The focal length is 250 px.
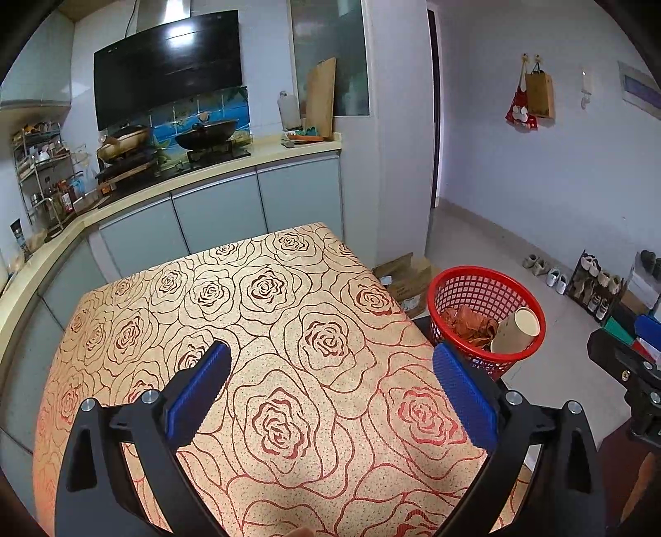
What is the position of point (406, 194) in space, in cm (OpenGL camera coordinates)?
(32.3, 33.6, -100.1)

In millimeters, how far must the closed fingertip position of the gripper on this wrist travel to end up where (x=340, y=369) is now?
156

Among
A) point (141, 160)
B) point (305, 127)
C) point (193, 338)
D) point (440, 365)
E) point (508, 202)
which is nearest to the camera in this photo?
point (440, 365)

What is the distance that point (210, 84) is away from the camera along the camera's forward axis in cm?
95.8

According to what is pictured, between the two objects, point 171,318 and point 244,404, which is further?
point 171,318

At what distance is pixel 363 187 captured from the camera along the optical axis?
100.6 centimetres

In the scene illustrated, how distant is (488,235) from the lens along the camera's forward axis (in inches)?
71.75

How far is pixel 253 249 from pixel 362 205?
0.685 metres

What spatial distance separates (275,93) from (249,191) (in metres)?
0.782

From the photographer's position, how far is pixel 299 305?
35.7 cm

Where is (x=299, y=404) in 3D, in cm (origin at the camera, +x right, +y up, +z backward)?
(-3.1, -13.3, -23.6)

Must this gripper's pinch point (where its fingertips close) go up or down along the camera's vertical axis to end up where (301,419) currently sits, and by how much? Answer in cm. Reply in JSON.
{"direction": "down", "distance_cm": 10.8}

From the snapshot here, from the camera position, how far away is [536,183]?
1305mm

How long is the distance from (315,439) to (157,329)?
29.2 cm

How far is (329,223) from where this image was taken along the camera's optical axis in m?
1.230

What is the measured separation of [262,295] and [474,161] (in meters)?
2.164

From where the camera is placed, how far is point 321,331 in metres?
0.316

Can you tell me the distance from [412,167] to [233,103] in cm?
106.5

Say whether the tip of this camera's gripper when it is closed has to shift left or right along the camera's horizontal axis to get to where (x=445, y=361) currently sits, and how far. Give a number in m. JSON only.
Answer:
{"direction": "right", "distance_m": 0.049}

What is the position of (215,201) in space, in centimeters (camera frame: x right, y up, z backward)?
(-45.7, 29.2, -92.1)

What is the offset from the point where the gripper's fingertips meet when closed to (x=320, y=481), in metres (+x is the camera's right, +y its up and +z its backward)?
(-0.008, -0.146, -0.037)

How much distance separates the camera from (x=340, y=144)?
1.022 metres

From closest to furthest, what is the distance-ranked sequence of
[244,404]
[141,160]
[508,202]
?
[244,404] < [141,160] < [508,202]

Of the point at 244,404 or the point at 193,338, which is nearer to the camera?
the point at 244,404

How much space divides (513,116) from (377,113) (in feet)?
4.360

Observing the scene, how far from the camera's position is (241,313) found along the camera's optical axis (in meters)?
0.350
